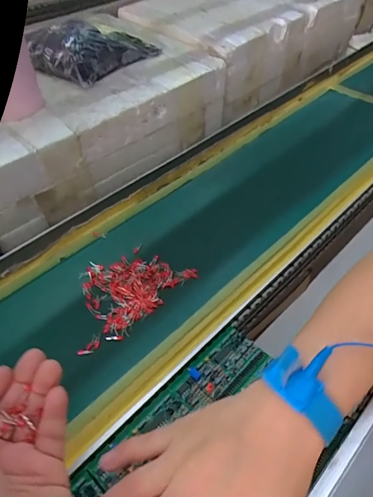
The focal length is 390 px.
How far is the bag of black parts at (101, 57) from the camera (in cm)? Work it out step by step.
Opposite edges: (26, 35), (160, 53)
Physical size ≈ 21.3 cm
Size in pixels = √((160 − 26)² + (53 − 35)²) = 135 px
Distance from the camera = focal length × physical size / size in pixels = 390 × 21.3 / 135 = 61.5 cm
